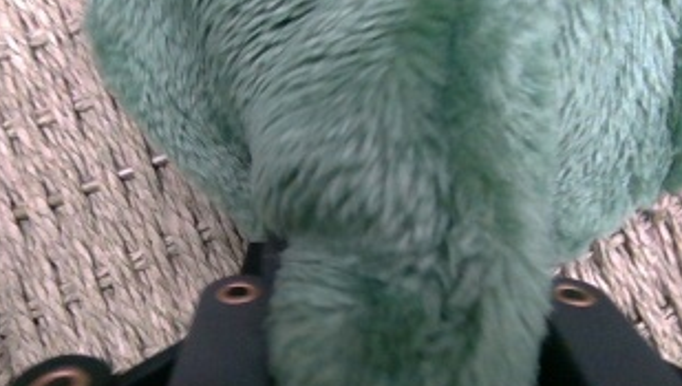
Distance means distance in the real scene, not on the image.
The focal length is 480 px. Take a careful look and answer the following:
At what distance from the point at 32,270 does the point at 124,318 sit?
0.103 ft

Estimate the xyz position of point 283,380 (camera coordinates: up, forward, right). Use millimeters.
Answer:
(-25, 63, -8)

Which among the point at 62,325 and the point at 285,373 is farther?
the point at 62,325

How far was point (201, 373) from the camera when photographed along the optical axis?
0.199 ft

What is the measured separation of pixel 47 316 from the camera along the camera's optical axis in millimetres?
138

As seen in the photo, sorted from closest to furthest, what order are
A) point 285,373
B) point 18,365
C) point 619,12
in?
point 285,373 → point 619,12 → point 18,365

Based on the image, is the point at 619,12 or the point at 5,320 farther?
the point at 5,320

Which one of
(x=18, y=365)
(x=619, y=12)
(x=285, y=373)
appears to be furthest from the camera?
(x=18, y=365)

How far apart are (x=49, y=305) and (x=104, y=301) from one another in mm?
16

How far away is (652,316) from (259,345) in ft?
0.436

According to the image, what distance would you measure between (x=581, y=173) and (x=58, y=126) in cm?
14.4

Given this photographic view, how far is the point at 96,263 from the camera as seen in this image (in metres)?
0.140

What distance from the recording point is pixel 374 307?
0.065m

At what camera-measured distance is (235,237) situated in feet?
0.467

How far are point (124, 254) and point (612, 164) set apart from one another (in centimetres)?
12.9

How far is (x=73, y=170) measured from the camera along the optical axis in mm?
143

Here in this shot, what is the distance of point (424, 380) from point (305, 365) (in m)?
0.016

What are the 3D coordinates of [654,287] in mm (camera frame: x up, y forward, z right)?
(-29, 147, 95)

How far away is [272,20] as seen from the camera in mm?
77

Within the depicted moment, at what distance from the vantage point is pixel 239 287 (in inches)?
3.17

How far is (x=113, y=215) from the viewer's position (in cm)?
14.2

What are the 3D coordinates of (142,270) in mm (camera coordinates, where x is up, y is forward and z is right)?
(-23, 140, -59)

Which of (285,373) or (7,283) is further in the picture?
(7,283)
